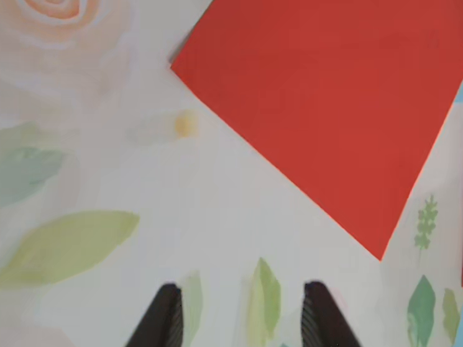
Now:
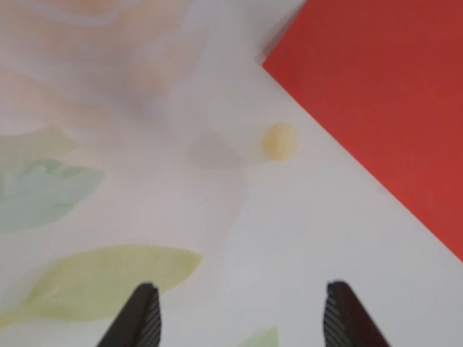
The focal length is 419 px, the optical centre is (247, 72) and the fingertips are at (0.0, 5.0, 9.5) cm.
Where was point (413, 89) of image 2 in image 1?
[265, 82]
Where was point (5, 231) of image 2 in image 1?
out of view
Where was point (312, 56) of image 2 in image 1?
[201, 62]
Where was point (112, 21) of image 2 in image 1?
[72, 46]
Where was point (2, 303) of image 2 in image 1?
out of view
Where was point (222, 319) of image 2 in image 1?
[157, 269]
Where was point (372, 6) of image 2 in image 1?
[233, 29]
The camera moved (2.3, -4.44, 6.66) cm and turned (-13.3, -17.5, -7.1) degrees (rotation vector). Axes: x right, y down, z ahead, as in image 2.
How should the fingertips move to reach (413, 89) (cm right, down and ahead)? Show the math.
In image 1: (265, 82)
Lens distortion: small
Without the rotation = (265, 82) rotated by (13.3, 17.5, 7.1) degrees = (406, -9)
Parallax in y = -9 - 89 = -98 px
Pixels from centre = -9 - 72 = -81 px
Depth = (focal length * move down - pixels from centre * move ahead) / parallax = (419 * (-4.44) - (-81) * 6.66) / (-98) = (-1860.36 - (-539.46)) / (-98) = -1320.9 / (-98) = 13.5 cm
Right of the camera = (x - centre x) * depth / focal length = (413 - 247) * 13.5 / 419 = 5.3 cm
Down from the camera = (y - centre y) * depth / focal length = (89 - 72) * 13.5 / 419 = 0.5 cm
Offset = (right, down, depth) - fingertips = (5.3, 0.5, 13.5) - (0.0, 5.0, 9.5) = (5.3, -4.5, 4.0) cm
If I closed now, would that point be between the fingertips? no
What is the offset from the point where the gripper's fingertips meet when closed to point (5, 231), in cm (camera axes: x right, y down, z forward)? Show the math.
In image 1: out of view, so can't triangulate
Depth ~ 12.0 cm
Right of the camera ~ -6.9 cm
Down from the camera ~ 4.3 cm
Offset = (right, down, depth) - fingertips = (-6.9, 4.3, 12.0) - (0.0, 5.0, 9.5) = (-6.9, -0.7, 2.5) cm
If I closed now, would that point be between the fingertips? no
